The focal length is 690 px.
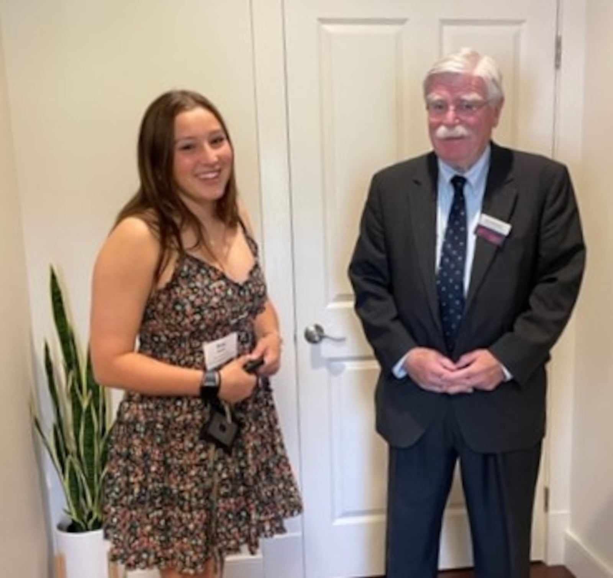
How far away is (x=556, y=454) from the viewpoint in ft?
8.34

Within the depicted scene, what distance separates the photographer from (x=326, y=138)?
7.51 feet

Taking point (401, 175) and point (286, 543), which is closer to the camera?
point (401, 175)

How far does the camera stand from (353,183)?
2330 millimetres

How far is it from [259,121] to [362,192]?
414 mm

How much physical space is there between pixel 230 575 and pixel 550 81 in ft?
6.75

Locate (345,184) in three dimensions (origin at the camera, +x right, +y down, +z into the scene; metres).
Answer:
(0.13, -0.35, 2.33)

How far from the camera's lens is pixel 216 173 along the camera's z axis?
1.59m

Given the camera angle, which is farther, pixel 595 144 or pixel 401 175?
pixel 595 144

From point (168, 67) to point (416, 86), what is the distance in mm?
810

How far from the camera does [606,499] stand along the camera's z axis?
2.29 metres

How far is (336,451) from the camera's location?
2465 millimetres

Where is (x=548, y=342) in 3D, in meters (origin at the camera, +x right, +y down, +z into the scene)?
(0.60, 0.13, 1.71)

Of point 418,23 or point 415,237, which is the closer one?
point 415,237

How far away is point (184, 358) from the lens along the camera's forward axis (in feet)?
5.24

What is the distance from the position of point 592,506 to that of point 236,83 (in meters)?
1.88

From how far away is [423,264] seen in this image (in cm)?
177

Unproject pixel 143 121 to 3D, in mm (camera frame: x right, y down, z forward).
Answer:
(-368, -378, 1562)

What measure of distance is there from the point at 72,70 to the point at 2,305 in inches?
30.2

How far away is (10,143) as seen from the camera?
2150mm

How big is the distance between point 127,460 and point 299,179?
1104 mm
